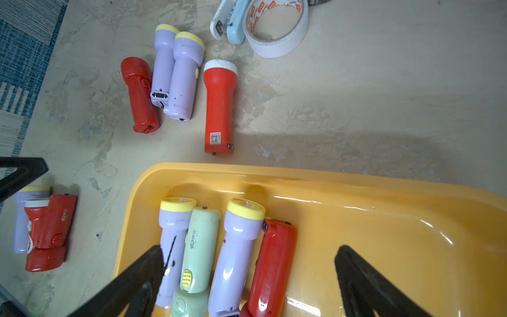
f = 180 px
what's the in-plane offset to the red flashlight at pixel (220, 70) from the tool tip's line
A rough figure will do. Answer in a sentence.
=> Shift 4 cm to the left and 8 cm up.
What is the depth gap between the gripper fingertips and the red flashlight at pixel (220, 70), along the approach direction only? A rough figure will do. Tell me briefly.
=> 20 cm more.
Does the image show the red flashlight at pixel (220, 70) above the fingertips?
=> Yes.
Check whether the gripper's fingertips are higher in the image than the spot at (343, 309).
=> Yes.
